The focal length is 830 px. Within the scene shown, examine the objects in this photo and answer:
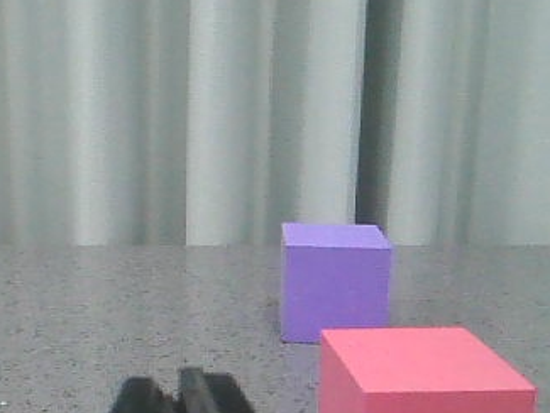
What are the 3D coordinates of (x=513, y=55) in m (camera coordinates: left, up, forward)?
(-0.198, 0.127, 0.739)

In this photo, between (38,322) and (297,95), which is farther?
(297,95)

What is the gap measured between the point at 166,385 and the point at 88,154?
312mm

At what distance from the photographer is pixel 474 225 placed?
0.775 meters

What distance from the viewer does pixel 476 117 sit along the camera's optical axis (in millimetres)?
754

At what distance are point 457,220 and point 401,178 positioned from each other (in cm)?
7.2

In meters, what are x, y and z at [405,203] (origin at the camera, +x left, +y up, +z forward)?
(-0.111, 0.002, 0.739)

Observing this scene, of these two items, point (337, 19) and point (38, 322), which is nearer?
point (38, 322)

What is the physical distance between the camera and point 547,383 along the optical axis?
45.3 cm

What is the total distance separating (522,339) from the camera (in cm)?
51.7

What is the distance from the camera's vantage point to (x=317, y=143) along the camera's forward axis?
0.723 m

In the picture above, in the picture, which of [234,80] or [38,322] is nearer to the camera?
[38,322]

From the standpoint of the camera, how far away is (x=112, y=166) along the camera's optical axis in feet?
2.296

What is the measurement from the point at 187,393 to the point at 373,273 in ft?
1.271

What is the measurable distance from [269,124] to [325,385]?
1.369 ft

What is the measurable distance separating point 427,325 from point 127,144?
0.310m

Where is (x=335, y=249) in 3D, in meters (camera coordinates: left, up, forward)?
(-0.035, -0.025, 0.483)

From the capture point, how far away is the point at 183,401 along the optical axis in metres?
0.104

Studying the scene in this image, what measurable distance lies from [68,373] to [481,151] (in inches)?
17.99

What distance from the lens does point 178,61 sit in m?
0.706

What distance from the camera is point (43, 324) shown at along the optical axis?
1.662 feet
